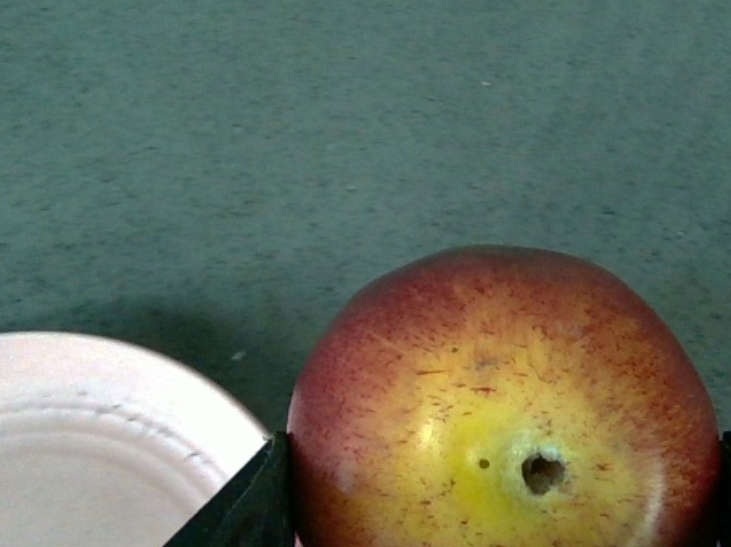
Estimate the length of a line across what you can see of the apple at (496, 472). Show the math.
Real span ≈ 6.1 cm
Endpoints: (292, 475), (719, 469)
Span in the image = √((719 − 292)² + (475 − 469)²) = 427 px
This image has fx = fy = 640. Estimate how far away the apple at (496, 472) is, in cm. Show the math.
Distance from the camera = focal length × real span / span in the image = 640 × 6.1 / 427 = 9.1 cm
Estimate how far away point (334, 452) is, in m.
0.09
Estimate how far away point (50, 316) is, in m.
0.26
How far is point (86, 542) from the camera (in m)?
0.22
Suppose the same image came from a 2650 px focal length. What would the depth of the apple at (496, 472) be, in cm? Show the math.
Distance from the camera = focal length × real span / span in the image = 2650 × 6.1 / 427 = 37.9 cm
